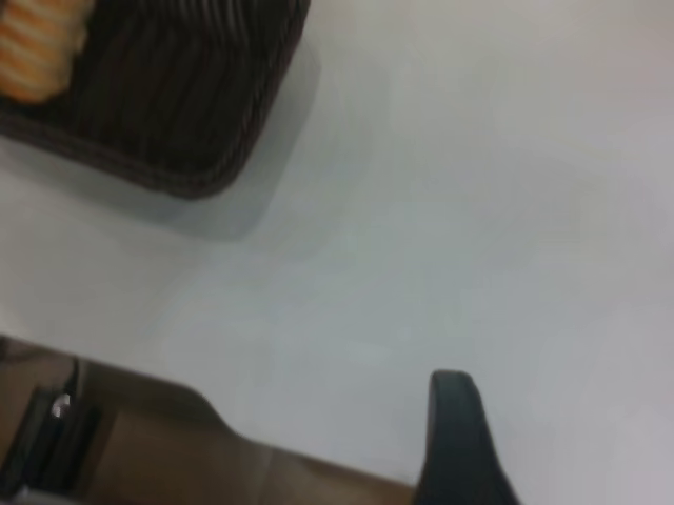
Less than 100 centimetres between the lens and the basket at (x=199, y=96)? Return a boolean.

True

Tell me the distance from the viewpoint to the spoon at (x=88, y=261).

This image doesn't seem to have a spoon in it.

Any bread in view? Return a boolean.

True

